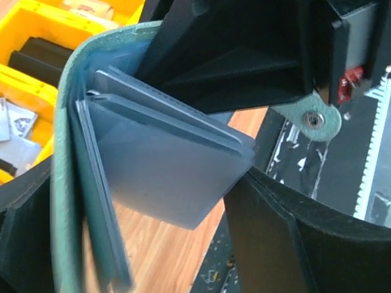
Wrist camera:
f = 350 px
the grey-blue pockets near (165, 158) from gripper fingertips: 39 millimetres.
left or right the card holder near (73, 158): Left.
